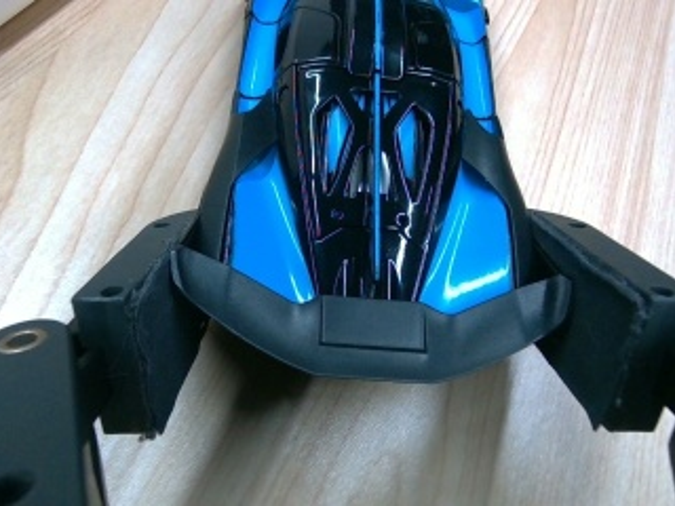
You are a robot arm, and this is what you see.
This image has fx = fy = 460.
Q1. Given the point at [323, 53] and the point at [79, 197], return the one farther from the camera.
A1. The point at [79, 197].

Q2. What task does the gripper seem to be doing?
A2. It seems to be grasping a toy car by its sides.

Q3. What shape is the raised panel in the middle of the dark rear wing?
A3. Rectangular

Q4. How much distance separates the camera from the car located at [365, 159] (centimetres)?
A4. About 8.4 centimeters.

Q5. How far off is the point at [114, 420] from whoever took this picture (centimetres)?
A5. About 6.9 centimeters.

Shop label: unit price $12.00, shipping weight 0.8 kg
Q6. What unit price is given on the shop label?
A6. $12.00

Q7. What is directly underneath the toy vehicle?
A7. A light wood-grain surface

